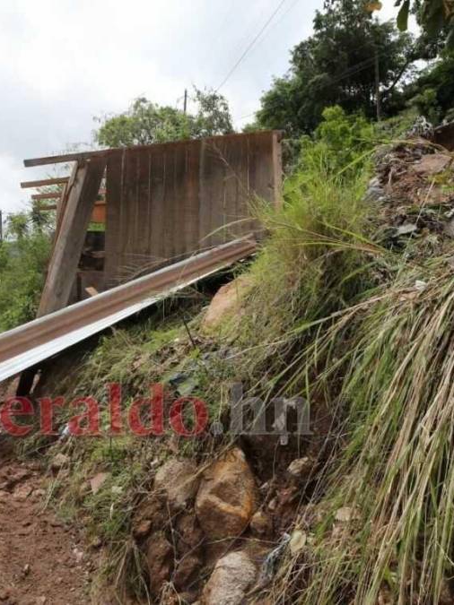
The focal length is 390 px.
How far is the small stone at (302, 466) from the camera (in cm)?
136.5
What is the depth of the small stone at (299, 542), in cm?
115.2
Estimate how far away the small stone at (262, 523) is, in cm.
134.4
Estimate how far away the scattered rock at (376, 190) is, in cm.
226.4
